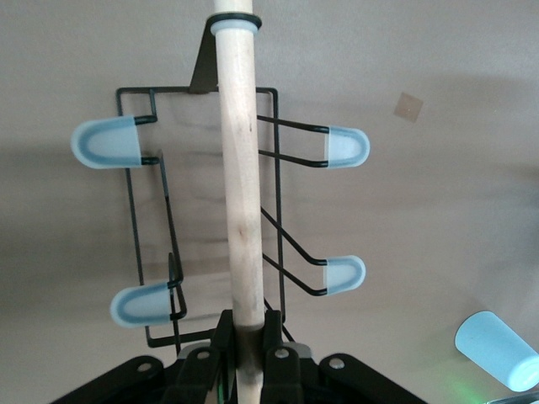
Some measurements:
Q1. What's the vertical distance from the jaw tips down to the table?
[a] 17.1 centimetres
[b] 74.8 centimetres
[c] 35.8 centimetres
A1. a

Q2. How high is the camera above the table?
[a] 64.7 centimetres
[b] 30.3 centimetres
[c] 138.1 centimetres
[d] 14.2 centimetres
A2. b

